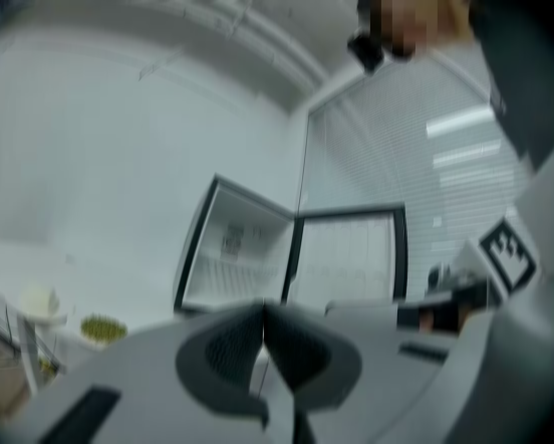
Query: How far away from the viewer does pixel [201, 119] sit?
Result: 89.7 centimeters.
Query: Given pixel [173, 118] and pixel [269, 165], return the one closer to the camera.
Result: Pixel [173, 118].
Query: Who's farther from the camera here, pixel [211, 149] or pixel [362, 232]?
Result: Pixel [211, 149].
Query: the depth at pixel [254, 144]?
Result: 114.6 centimeters.
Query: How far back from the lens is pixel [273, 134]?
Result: 130.8 centimeters.
